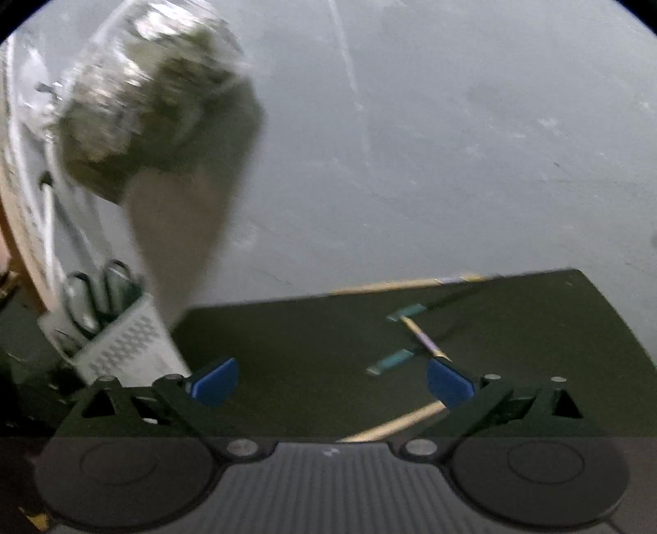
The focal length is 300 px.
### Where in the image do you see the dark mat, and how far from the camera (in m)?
(x=288, y=349), 0.380 meters

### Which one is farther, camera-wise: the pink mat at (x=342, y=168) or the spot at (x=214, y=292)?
Not found

